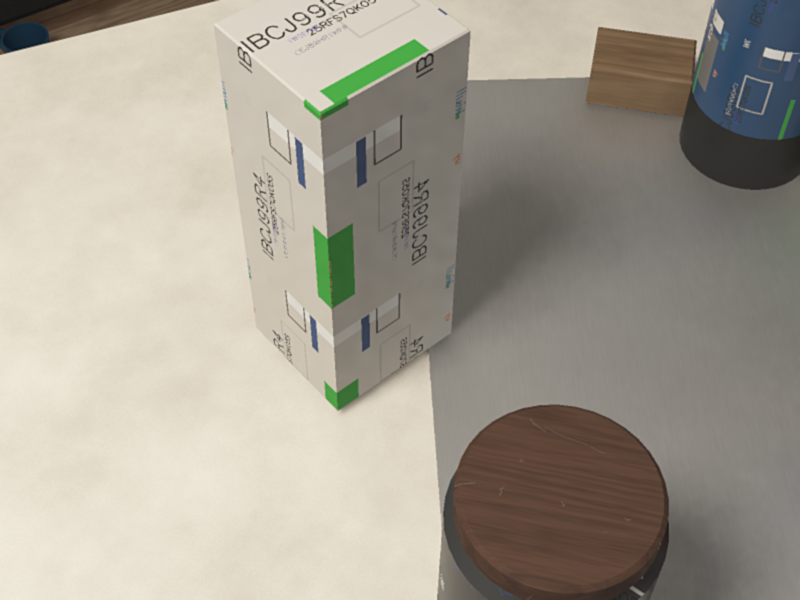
1. Is it the case that the spot at pixel 185,447 lies farther from the camera than the block seen at 641,71? Yes or no?
no
2. Depth of the box seen at 347,178 from the viewer?
Close to 19.1 inches.
3. From where this photo was taken, how far away is the jar seen at 554,511?
Roughly 16.6 inches from the viewpoint.
